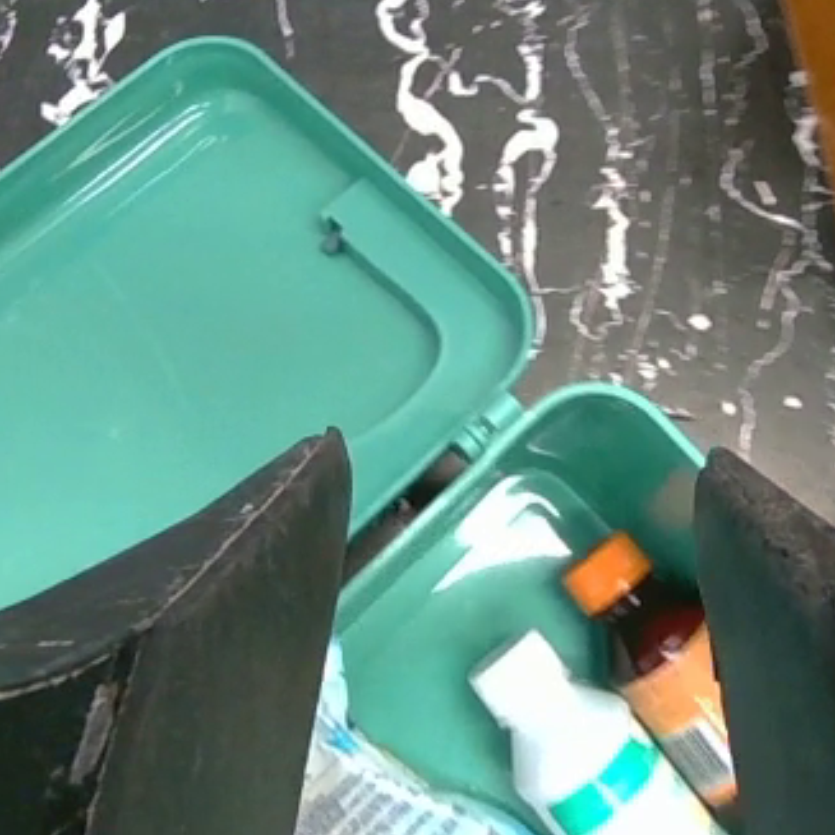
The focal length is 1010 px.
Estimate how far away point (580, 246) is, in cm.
40.2
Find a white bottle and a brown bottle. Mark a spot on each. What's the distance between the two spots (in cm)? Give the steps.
White bottle: pixel (598, 782), depth ≈ 31.0 cm
Brown bottle: pixel (637, 616), depth ≈ 33.4 cm
Gap across the image ≈ 4.8 cm
Depth gap = 33.4 − 31.0 = 2.4 cm
Straight-line distance = √(gap across the image² + depth gap²) = √(4.8² + 2.4²) = 5.4 cm
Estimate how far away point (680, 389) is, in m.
0.39
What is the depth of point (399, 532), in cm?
26.5
